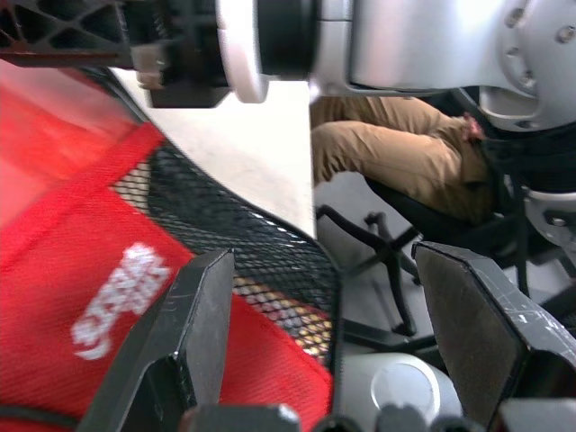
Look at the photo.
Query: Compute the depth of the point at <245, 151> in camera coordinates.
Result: 237 mm.
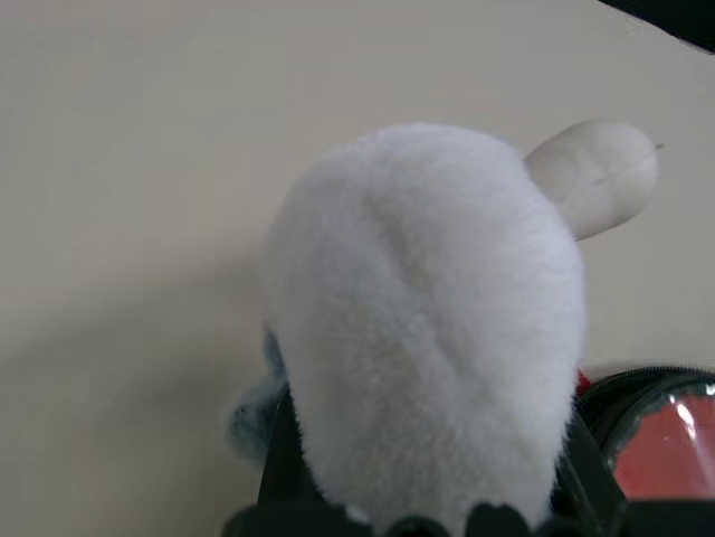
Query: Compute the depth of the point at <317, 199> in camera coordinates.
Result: 83 mm.
